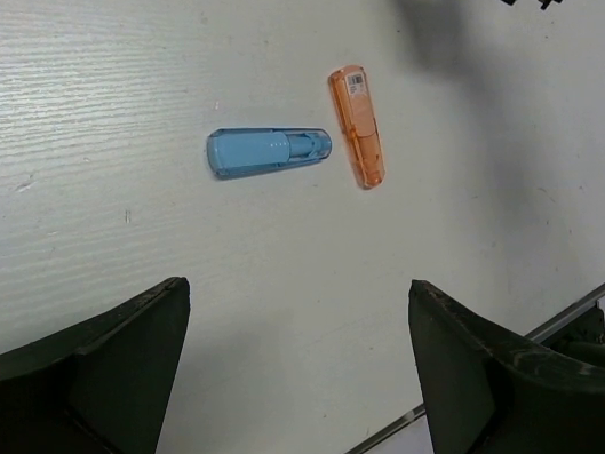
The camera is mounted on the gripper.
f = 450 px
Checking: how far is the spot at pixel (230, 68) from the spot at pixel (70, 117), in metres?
Around 0.096 m, point to point.
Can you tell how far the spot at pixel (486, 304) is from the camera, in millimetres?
Looks like 416 mm.
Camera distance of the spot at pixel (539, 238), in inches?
About 18.3 in.
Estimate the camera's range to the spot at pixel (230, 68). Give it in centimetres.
Roughly 27.3 cm.
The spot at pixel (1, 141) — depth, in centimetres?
Approximately 21.1 cm.
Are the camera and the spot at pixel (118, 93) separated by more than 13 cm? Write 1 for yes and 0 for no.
1
